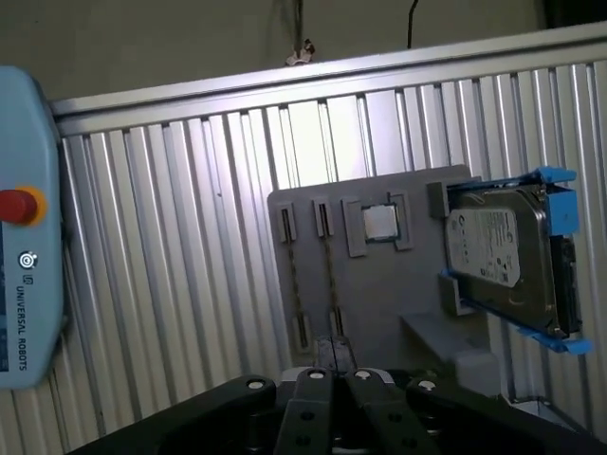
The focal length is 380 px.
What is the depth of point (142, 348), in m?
0.382
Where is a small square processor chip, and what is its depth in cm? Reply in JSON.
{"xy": [381, 223], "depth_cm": 36.9}
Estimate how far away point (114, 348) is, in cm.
38.1
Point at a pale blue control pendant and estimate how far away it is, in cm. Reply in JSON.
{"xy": [29, 284], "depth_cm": 33.8}
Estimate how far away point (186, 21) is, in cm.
107.4
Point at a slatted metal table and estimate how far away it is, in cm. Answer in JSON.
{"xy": [170, 237], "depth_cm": 37.8}
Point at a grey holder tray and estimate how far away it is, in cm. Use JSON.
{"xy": [398, 294], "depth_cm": 38.1}
